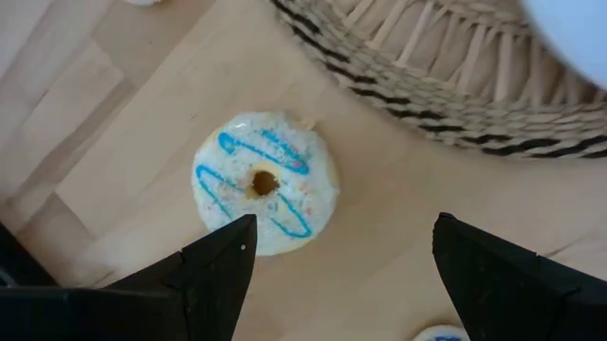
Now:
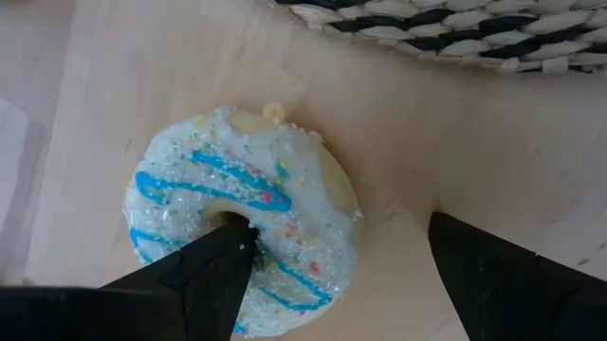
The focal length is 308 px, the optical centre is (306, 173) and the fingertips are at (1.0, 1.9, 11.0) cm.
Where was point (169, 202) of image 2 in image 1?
[235, 154]
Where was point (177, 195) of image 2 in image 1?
[242, 151]
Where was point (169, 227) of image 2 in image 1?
[227, 170]
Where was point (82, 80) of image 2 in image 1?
[179, 66]
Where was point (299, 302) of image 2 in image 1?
[293, 231]
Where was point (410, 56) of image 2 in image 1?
[386, 116]
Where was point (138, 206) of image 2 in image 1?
[214, 152]
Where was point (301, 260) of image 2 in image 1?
[302, 205]
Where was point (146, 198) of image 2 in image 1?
[221, 148]
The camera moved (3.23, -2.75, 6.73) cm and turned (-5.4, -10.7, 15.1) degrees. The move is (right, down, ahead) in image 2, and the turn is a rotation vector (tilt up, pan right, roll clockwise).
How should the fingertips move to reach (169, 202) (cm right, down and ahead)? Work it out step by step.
Same point in image 1: (235, 154)
Lens distortion: small
Without the rotation = (235, 154) rotated by (5.4, 10.7, -15.1) degrees = (287, 137)
Disparity in x = 287 - 169 = 118 px
Pixels from centre = 287 - 306 = -19 px
Depth = (focal length × move right - pixels from centre × move ahead) / disparity = (308 × 3.23 - (-19) × 6.73) / 118 = (994.84 - (-127.87)) / 118 = 1122.71 / 118 = 9.5 cm
Right of the camera = (x - centre x) × depth / focal length = (169 - 306) × 9.5 / 308 = -4.2 cm
Down from the camera = (y - centre y) × depth / focal length = (202 - 173) × 9.5 / 308 = 0.9 cm
Offset = (right, down, depth) - fingertips = (-4.2, 0.9, 9.5) - (1.0, 1.9, 11.0) = (-5.2, -1.0, -1.5) cm
Would the fingertips close on that exact spot? no
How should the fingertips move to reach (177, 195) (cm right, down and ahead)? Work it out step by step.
Same point in image 1: (242, 151)
Lens distortion: small
Without the rotation = (242, 151) rotated by (5.4, 10.7, -15.1) degrees = (292, 132)
Disparity in x = 292 - 177 = 115 px
Pixels from centre = 292 - 306 = -14 px
Depth = (focal length × move right - pixels from centre × move ahead) / disparity = (308 × 3.23 - (-14) × 6.73) / 115 = (994.84 - (-94.22)) / 115 = 1089.06 / 115 = 9.5 cm
Right of the camera = (x - centre x) × depth / focal length = (177 - 306) × 9.5 / 308 = -4.0 cm
Down from the camera = (y - centre y) × depth / focal length = (195 - 173) × 9.5 / 308 = 0.7 cm
Offset = (right, down, depth) - fingertips = (-4.0, 0.7, 9.5) - (1.0, 1.9, 11.0) = (-5.0, -1.2, -1.5) cm
Would the fingertips close on that exact spot? maybe
